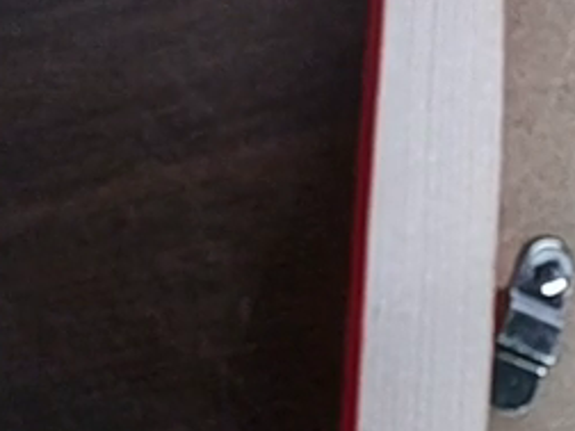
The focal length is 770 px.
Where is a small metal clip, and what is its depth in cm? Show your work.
Position in the image: (528, 347)
Opposite edges: (512, 414), (549, 238)
Apparent size = √((549 − 512)² + (414 − 238)²) = 180 px
Real size ≈ 2.3 cm
Distance = focal length × real size / apparent size = 770 × 2.3 / 180 = 9.8 cm
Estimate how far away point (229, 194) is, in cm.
10.0
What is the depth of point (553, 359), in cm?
9.8
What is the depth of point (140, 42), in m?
0.099
